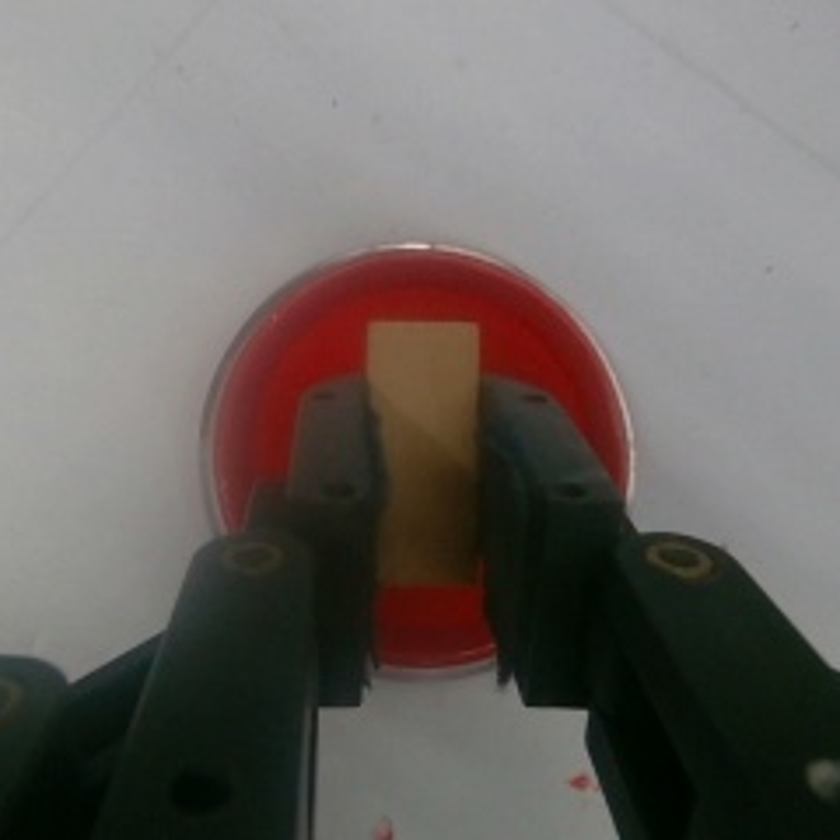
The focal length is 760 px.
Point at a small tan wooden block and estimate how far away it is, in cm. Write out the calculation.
Location: (418, 355)
Edges: (423, 323), (423, 582)
Span in the image = 582 - 323 = 259 px
Real span ≈ 3.3 cm
Depth = focal length × real span / span in the image = 760 × 3.3 / 259 = 9.7 cm
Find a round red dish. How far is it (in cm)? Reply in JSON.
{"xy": [407, 281], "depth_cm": 14.3}
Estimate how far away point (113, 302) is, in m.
0.151
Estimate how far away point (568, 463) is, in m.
0.082
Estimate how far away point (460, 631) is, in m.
0.134
